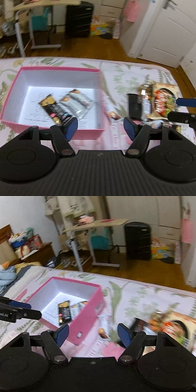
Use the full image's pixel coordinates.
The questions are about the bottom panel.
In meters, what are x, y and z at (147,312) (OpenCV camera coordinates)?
(0.188, 0.069, 0.399)

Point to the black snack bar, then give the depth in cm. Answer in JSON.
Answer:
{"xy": [64, 313], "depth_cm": 46.0}

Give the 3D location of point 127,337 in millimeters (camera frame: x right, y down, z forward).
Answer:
(29, 42, 100)

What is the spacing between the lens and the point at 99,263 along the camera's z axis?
59.54 inches

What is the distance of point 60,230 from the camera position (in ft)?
5.71

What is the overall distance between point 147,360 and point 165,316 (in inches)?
13.99

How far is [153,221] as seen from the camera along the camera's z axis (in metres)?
1.21

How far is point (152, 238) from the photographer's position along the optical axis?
1.40 m

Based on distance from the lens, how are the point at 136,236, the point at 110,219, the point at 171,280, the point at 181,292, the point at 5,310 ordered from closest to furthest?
the point at 5,310, the point at 181,292, the point at 110,219, the point at 171,280, the point at 136,236

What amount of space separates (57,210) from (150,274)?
167.9 centimetres

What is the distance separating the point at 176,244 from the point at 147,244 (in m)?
0.47

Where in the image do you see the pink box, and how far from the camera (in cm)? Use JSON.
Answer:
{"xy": [85, 316], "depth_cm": 35.3}

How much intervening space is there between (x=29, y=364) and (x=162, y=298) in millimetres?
497

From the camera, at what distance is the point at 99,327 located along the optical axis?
39.9 cm

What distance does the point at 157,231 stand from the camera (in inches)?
51.08

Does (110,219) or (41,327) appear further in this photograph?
(110,219)

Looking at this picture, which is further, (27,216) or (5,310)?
(27,216)

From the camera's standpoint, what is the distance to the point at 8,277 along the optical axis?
0.84 meters

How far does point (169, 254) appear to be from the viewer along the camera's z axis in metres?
1.42
